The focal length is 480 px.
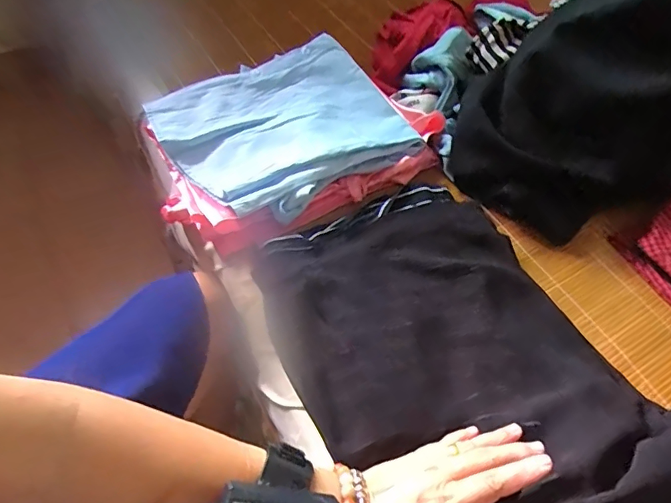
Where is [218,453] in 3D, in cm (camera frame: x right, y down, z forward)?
(-7.3, 12.7, 30.4)

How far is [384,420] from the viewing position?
1.297 feet

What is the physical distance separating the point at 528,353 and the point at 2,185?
121.5 cm

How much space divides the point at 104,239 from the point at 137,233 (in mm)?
87

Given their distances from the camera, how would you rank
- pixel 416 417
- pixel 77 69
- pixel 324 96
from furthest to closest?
pixel 77 69 → pixel 324 96 → pixel 416 417

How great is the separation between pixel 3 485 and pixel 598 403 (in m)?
0.41

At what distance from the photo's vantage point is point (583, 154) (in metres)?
0.51

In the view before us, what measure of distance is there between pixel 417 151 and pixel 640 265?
277 mm

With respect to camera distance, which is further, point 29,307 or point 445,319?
point 29,307

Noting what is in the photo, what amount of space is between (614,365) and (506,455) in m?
0.17

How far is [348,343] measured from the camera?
0.42 meters

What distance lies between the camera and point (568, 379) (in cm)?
40.3

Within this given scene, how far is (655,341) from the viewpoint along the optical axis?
453 mm

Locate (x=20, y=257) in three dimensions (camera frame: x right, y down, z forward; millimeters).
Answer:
(-828, 15, 1300)

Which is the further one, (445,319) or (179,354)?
(179,354)

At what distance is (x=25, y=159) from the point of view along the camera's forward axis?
109.2 cm

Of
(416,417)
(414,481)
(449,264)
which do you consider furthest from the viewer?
(449,264)

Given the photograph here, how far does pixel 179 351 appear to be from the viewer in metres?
0.52

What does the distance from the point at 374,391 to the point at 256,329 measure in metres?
0.17

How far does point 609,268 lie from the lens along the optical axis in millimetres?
504

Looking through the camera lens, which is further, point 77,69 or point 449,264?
point 77,69

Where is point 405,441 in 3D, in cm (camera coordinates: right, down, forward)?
(5.8, 15.5, 38.9)

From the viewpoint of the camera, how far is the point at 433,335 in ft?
1.41
